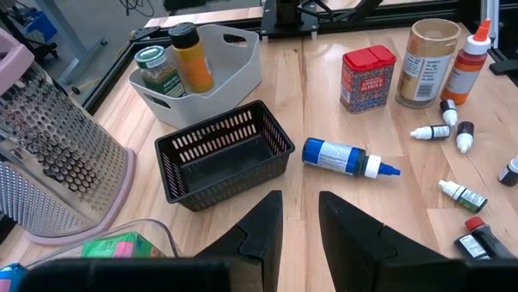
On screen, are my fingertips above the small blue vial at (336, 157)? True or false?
False.

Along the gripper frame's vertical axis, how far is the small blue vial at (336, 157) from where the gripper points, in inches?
The TCP, moving up or down in the tool frame to center on the small blue vial at (336, 157), needs to go 2.5 inches down.

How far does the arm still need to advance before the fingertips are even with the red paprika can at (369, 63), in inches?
That'd be 11.9 inches.

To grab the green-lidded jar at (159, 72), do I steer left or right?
For the green-lidded jar at (159, 72), it's left.

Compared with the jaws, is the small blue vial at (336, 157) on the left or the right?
Right, as far as I can tell.

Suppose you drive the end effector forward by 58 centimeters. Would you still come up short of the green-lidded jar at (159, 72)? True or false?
False.

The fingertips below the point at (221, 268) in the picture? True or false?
False.

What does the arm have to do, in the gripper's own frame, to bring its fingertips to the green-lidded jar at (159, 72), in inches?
It's 7.4 inches to the left, 1.3 inches up and 13.2 inches forward in the gripper's frame.

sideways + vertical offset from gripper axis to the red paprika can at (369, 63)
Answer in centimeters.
In the gripper's own frame, pointing the fingers straight at the red paprika can at (369, 63) calls for a shift of 11.5 centimeters to the right and 4.7 centimeters up.

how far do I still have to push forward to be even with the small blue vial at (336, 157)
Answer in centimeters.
Around 22.6 centimeters to go.

